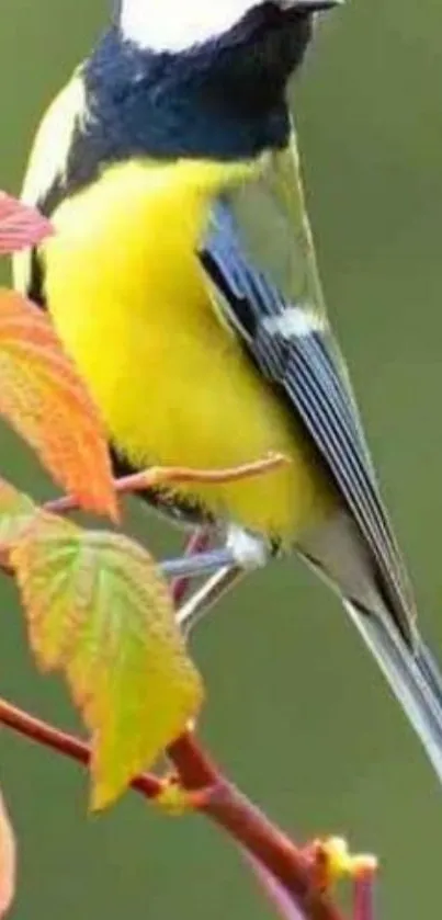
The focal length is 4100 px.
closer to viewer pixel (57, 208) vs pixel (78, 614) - pixel (78, 614)
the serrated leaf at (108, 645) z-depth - 579 millimetres
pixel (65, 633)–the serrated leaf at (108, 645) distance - 6 millimetres
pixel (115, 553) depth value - 582 millimetres
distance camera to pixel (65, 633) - 578 millimetres
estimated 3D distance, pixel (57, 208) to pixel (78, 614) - 282 millimetres
